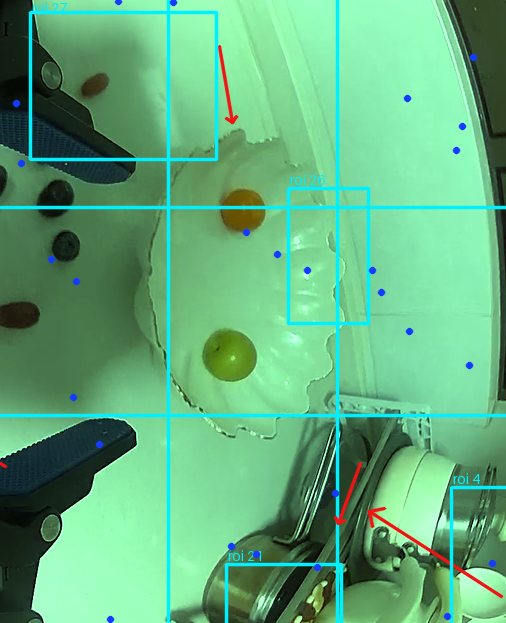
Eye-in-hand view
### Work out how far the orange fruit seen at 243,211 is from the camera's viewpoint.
around 0.371 m

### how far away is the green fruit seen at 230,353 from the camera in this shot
around 0.359 m

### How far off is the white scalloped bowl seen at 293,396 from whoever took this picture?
around 0.411 m

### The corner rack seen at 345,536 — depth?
around 0.377 m

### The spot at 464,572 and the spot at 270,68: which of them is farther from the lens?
the spot at 270,68

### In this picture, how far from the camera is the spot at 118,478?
around 0.303 m

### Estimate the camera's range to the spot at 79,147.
around 0.082 m

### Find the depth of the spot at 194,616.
around 0.369 m

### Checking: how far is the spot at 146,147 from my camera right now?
around 0.320 m

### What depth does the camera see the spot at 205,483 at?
around 0.386 m

